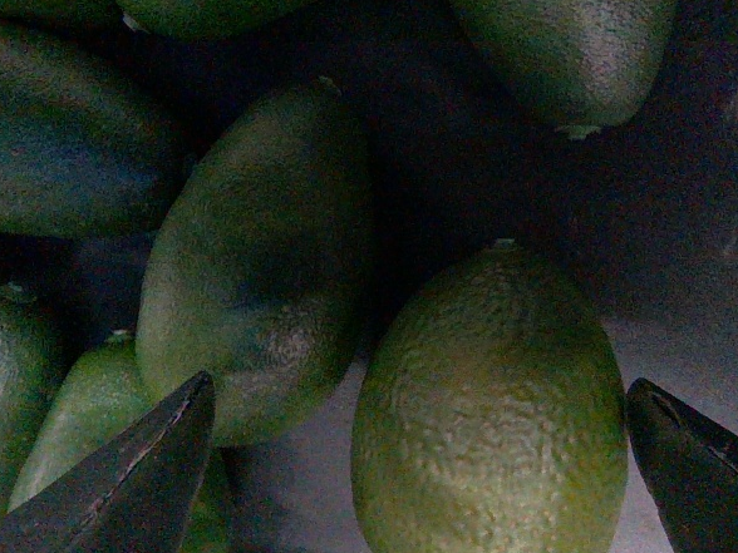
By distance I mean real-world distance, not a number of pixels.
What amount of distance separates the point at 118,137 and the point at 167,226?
30 millimetres

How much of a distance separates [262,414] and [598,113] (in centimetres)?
9.9

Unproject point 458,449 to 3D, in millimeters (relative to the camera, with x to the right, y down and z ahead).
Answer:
(16, 31, 88)

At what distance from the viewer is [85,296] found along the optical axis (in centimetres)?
15.9

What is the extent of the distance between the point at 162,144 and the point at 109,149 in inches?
0.49

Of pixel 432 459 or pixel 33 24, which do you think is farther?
pixel 33 24

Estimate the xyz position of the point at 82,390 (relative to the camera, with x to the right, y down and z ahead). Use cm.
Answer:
(-7.6, 3.0, 13.3)

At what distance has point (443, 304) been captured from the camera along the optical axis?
0.10 m

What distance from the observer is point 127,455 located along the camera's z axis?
0.241 ft

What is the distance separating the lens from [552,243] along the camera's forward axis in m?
0.14

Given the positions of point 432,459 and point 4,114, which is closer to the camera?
point 432,459

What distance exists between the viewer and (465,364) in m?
0.09

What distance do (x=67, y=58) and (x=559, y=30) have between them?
0.12 meters

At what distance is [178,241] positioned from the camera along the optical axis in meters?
0.11

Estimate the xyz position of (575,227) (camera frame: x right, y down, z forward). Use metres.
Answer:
(0.057, -0.013, 0.136)

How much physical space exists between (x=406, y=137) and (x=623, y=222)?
0.06 meters

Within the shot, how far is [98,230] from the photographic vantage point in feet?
0.43

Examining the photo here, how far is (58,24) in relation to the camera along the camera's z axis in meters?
0.13

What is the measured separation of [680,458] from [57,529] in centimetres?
9.3

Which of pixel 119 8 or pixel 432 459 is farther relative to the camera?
pixel 119 8

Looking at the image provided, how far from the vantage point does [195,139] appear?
0.14 m
